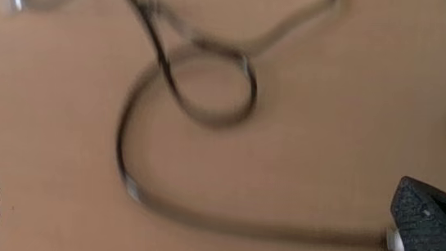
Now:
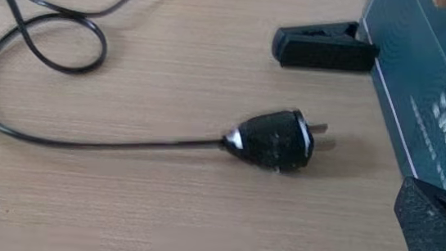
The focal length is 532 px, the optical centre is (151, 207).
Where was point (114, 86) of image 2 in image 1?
[263, 144]
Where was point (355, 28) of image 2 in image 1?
out of view
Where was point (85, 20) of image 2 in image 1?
[236, 57]
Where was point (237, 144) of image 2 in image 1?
[400, 247]
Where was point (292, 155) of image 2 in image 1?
out of view
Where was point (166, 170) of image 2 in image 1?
out of view
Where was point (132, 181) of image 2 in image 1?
out of view
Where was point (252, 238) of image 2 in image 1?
out of view
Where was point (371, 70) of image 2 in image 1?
out of view
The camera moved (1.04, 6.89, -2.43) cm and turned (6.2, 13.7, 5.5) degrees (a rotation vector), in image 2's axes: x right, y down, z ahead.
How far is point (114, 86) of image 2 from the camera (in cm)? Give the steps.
Match in image 1: (263, 144)
Lens distortion: small
Without the rotation = (263, 144) rotated by (-6.2, -13.7, -5.5) degrees = (130, 199)
Disparity in y = 199 − 86 = 113 px
Pixels from centre = 199 − 207 = -8 px
Depth = (focal length × move down − pixels from centre × move ahead) / disparity = (532 × 6.89 − (-8) × (-2.43)) / 113 = (3665.48 − 19.44) / 113 = 3646.04 / 113 = 32.3 cm
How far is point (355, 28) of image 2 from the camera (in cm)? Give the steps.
Match in image 1: out of view, so can't triangulate
Depth by eye ≈ 35.2 cm
